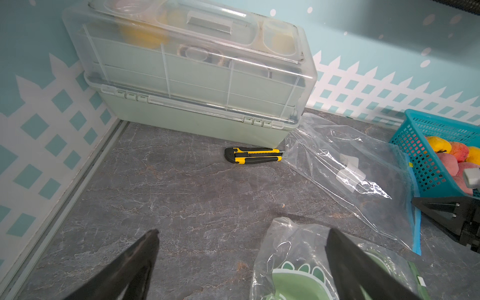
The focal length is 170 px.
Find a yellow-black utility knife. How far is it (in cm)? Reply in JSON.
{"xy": [253, 155], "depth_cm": 40.5}
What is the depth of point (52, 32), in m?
0.265
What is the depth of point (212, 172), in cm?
37.7
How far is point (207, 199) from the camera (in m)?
0.342
